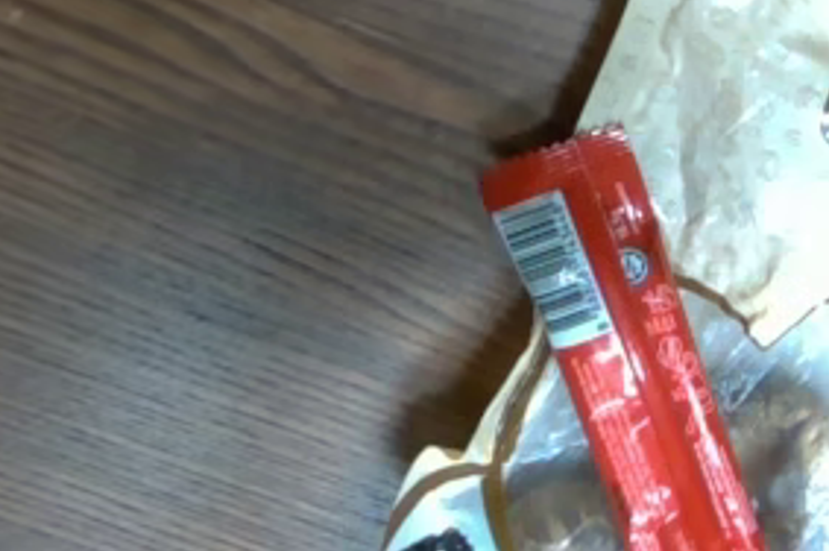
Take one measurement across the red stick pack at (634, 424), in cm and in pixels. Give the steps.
Actual span ≈ 2.7 cm
Edge pixels: (591, 442), (710, 394)
Span in the image = √((710 - 591)² + (442 - 394)²) = 128 px
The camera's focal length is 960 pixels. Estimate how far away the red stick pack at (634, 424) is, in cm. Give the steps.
Distance = focal length × actual span / span in the image = 960 × 2.7 / 128 = 20.2 cm
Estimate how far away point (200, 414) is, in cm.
23.8
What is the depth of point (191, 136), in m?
0.217
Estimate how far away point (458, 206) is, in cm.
22.2
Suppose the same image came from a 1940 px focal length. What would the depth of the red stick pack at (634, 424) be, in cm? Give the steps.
Distance = focal length × actual span / span in the image = 1940 × 2.7 / 128 = 40.9 cm
